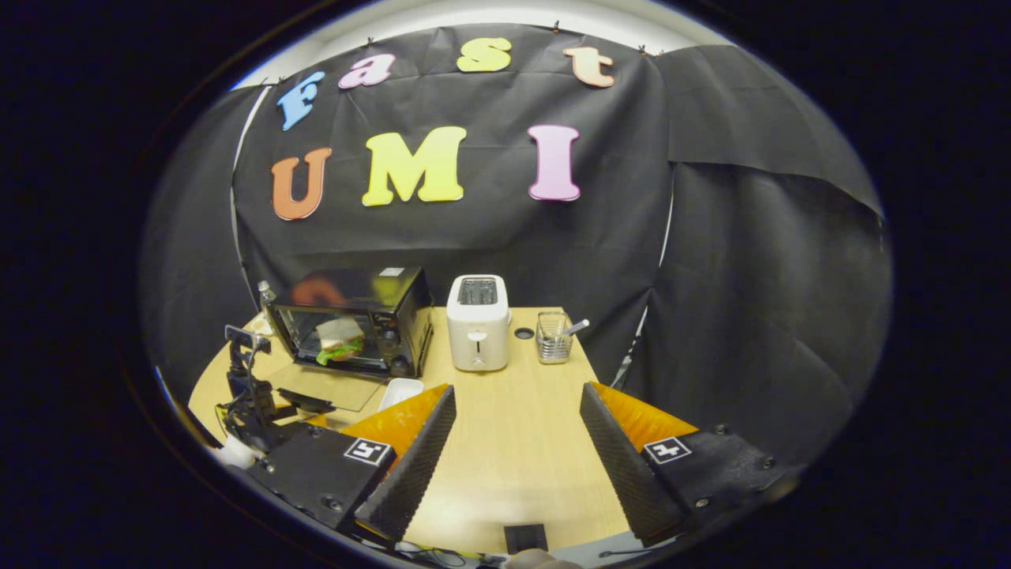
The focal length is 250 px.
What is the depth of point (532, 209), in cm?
78.5
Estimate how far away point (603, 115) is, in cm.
63.6
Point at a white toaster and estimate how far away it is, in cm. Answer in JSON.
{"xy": [479, 314], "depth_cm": 48.0}
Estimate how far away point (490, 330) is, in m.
0.493
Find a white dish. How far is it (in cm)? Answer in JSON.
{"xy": [405, 388], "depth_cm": 44.5}
